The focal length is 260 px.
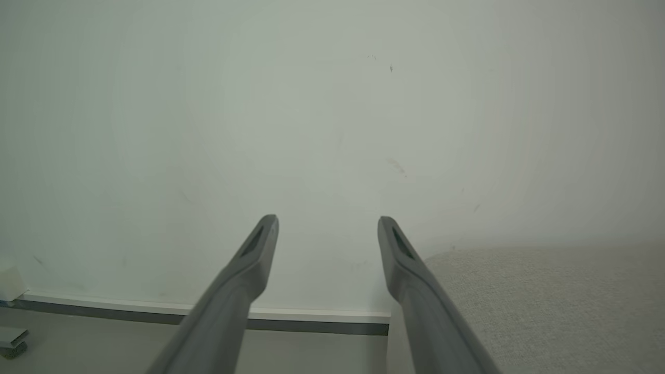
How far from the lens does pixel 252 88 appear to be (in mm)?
436

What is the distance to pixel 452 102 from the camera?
1.380 ft

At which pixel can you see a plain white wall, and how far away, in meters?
(311, 104), 0.439 meters

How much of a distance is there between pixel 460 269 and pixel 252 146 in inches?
15.87

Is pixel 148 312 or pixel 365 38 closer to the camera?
pixel 365 38

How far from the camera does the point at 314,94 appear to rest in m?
0.43

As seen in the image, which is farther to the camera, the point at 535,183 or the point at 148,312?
the point at 148,312

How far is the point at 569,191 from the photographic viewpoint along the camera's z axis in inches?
18.31

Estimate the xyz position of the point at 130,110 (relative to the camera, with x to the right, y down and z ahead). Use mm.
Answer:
(-377, -182, 464)

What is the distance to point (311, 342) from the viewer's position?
62.9 centimetres

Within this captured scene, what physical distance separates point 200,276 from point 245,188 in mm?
269

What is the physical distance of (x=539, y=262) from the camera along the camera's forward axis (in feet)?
1.08

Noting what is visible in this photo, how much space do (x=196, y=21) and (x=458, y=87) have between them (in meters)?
0.44

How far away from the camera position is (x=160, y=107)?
1.504 ft

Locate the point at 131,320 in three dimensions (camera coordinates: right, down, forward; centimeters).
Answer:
(-55.3, 31.2, 68.5)

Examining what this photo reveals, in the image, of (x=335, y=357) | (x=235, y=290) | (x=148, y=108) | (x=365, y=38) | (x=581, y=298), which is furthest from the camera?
(x=335, y=357)

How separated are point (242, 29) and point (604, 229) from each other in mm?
776

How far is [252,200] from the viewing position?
0.52m
